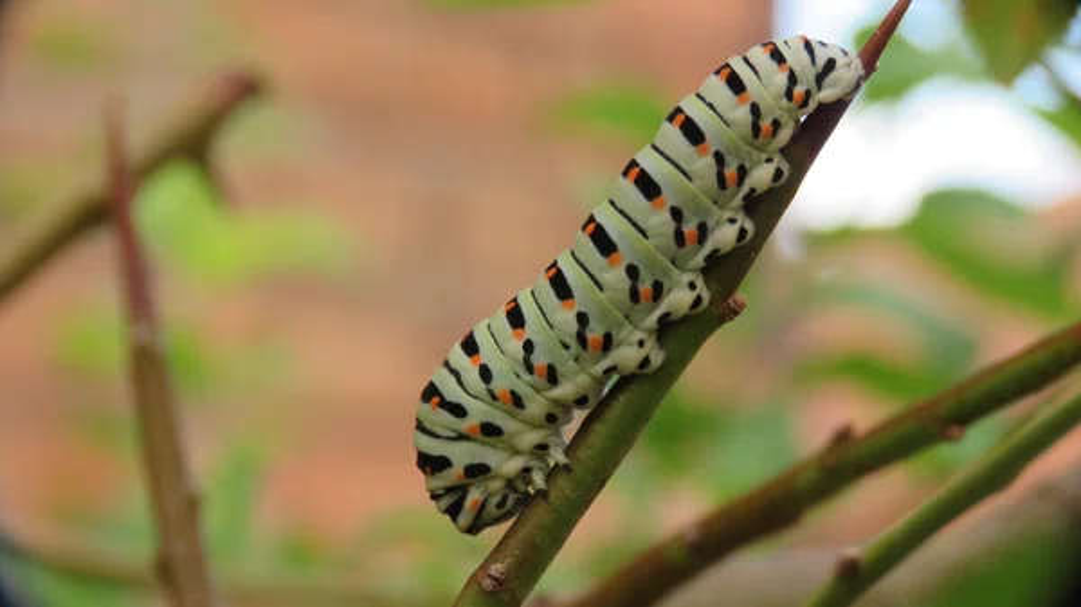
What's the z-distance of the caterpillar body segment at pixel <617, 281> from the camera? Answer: Around 116 mm
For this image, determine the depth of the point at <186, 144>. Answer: Around 148 mm
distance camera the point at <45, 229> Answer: Around 148 mm
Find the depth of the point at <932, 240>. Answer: Around 163 mm
